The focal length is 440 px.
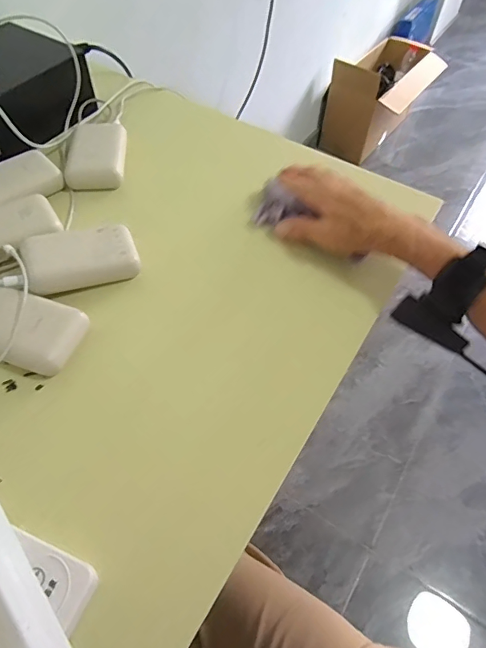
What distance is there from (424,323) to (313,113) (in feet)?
5.226

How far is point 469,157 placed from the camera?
1.870 m

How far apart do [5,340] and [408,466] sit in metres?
1.006

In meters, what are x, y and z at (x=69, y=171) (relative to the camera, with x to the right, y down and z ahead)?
(-0.200, -0.176, 0.513)

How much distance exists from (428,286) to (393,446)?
0.831 meters

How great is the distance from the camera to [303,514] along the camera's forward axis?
1.029 meters

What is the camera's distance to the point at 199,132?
0.573m

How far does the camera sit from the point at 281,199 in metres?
0.473

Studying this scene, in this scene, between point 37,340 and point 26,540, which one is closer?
point 26,540

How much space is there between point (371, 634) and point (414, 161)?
1.746 metres

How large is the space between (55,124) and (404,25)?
1.910m

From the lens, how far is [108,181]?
1.689 feet

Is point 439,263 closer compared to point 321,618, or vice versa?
point 439,263

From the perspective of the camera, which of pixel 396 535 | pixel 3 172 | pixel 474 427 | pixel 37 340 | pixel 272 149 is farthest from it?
pixel 474 427

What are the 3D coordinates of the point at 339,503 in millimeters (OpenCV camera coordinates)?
(227, 422, 1043)

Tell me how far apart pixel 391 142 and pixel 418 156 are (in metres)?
0.136

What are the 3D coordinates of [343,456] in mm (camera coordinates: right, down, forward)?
(253, 331, 1115)

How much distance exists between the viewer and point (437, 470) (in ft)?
3.570

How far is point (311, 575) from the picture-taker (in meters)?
0.968

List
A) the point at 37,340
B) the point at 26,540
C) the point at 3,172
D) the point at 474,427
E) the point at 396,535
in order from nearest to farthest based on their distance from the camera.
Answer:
the point at 26,540 → the point at 37,340 → the point at 3,172 → the point at 396,535 → the point at 474,427

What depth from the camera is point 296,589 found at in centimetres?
53.7

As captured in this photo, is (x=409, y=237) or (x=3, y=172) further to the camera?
(x=3, y=172)

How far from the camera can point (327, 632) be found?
48.9cm
